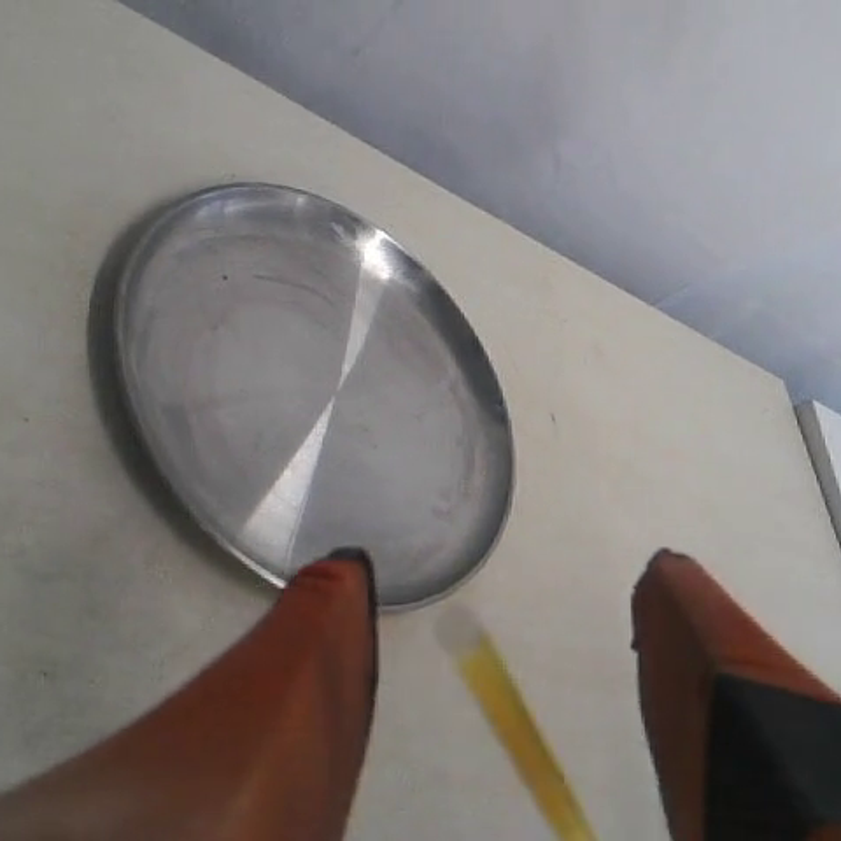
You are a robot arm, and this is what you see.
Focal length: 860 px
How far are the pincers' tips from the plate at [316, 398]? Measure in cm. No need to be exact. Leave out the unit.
37
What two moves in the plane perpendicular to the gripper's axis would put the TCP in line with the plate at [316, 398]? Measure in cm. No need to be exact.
left 11; down 10
